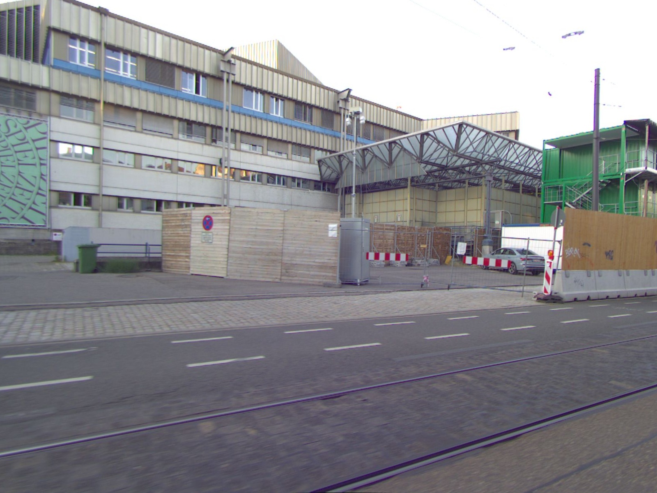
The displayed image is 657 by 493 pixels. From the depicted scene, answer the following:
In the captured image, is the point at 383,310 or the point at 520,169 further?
the point at 520,169

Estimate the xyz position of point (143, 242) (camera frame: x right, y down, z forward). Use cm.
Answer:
(-930, -19, 2079)

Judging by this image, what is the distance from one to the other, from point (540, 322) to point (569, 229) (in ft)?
20.4

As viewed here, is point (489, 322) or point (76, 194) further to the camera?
point (76, 194)

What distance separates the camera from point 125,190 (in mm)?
28550

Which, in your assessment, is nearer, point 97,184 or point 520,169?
point 97,184

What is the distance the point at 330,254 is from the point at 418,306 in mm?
4297

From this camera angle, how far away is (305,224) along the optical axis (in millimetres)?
14172

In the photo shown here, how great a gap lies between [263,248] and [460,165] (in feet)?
66.1

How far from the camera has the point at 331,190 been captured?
4009cm

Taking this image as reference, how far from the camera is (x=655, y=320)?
9.01 m

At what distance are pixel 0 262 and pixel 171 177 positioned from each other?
14538 mm

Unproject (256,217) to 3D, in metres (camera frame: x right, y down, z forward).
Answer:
(-2.54, -0.99, 14.47)

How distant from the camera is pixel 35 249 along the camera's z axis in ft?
77.0

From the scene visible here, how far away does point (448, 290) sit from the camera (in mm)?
14143

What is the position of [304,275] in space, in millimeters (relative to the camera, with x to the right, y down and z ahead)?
(-847, 991, 14237)

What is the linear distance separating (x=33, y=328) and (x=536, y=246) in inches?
985

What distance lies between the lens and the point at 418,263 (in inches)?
1027

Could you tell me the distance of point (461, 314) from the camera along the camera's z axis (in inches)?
376

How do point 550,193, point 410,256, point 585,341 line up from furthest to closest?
point 550,193
point 410,256
point 585,341

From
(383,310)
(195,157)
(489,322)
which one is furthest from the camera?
(195,157)

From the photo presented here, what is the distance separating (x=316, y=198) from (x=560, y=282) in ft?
89.9

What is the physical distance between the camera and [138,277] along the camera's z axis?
13.6 meters
